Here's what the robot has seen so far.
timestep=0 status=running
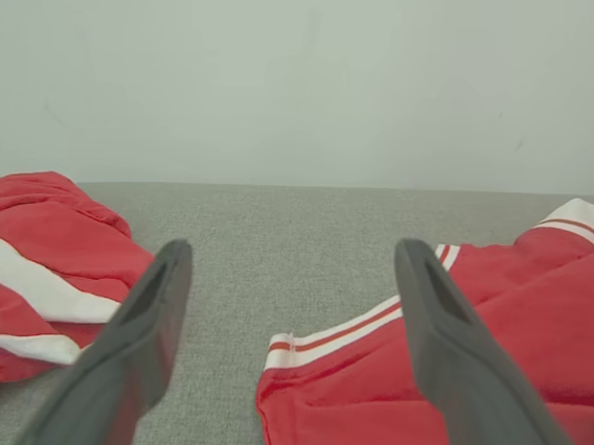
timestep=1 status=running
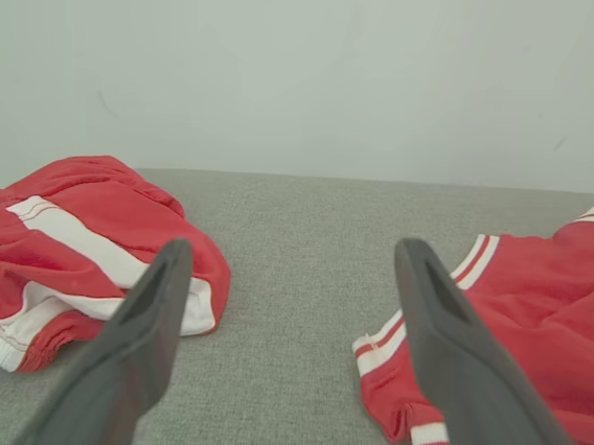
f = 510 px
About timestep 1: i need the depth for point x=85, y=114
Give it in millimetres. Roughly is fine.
655 mm

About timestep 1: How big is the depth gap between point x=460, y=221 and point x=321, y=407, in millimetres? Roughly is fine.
163 mm

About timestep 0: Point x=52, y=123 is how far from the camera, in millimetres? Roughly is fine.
621 mm

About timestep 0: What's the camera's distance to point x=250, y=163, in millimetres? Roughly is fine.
641 mm

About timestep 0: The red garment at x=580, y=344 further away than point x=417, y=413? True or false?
true

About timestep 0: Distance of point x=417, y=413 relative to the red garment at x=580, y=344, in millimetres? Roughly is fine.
98 mm

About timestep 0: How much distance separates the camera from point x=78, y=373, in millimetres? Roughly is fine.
72 mm

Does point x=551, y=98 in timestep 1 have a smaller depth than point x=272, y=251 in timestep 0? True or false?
false

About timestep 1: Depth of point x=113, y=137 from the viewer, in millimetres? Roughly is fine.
666 mm

